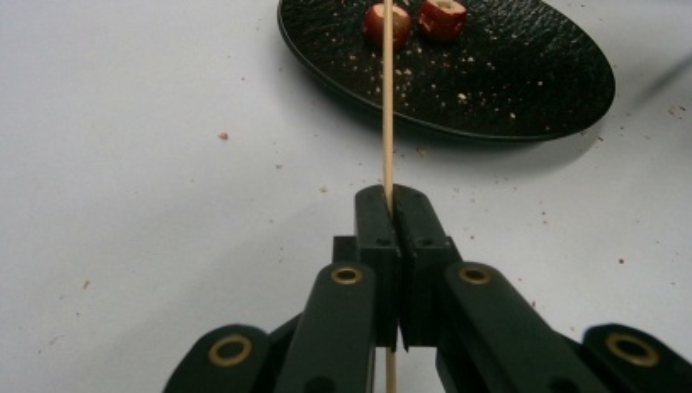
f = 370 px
- Out of the spot at x=636, y=225 and the spot at x=152, y=378, which one is the farther away?
A) the spot at x=152, y=378
B) the spot at x=636, y=225
- B
- Estimate the distance from the camera to the spot at x=601, y=104.
A) 7.8 inches
B) 12.6 inches
- A
- Tell me the distance from the viewpoint to the spot at x=667, y=143.
A) 2.3 inches
B) 4.5 inches
C) 8.7 inches
D) 1.2 inches
- C
- Judging by depth only, is the spot at x=33, y=123 nearer to the viewer than the spot at x=587, y=62?
A) Yes
B) No
- A
- From where this photo was taken, how far away is the spot at x=133, y=72?
A) 11.5 inches
B) 7.9 inches
C) 17.0 inches
D) 24.9 inches
- B
- From the spot at x=667, y=143, how far is the spot at x=152, y=378?
A) 11.4 inches
B) 6.4 inches
- A
